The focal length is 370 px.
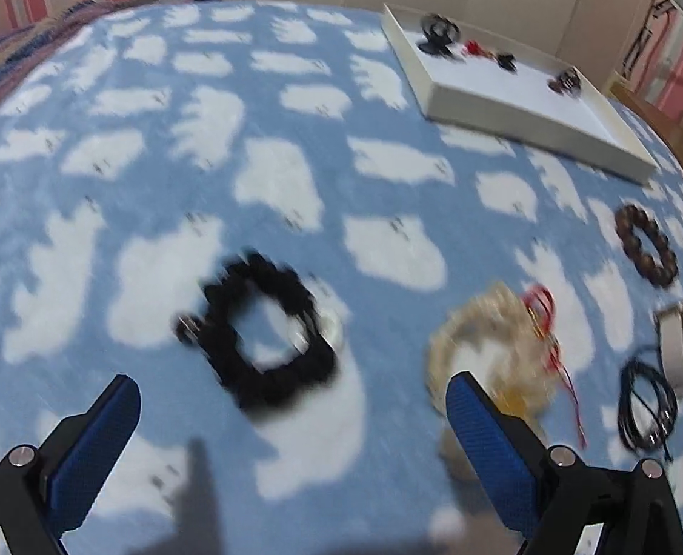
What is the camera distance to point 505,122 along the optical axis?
296 mm

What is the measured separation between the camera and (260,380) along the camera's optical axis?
138 mm

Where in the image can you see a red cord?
[548, 336]

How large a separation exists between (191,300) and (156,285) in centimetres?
2.1

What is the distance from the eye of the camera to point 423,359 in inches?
6.93

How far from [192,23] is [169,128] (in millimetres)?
237

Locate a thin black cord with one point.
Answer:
(648,408)

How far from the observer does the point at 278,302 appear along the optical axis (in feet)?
0.576

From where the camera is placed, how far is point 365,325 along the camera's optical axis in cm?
18.0

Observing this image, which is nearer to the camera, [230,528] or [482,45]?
[230,528]

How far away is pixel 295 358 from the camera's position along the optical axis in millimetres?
152

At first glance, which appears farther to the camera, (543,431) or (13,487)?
(543,431)

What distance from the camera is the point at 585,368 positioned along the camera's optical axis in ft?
0.625

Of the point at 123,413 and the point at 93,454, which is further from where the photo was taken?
the point at 123,413

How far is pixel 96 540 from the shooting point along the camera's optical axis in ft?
0.330

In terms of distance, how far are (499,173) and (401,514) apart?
25.0 centimetres

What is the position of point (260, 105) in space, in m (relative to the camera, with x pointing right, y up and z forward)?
(-0.060, 0.134, 0.266)

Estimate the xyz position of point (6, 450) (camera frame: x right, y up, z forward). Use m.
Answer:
(-0.149, -0.082, 0.105)

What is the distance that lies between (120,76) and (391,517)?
39.5 centimetres
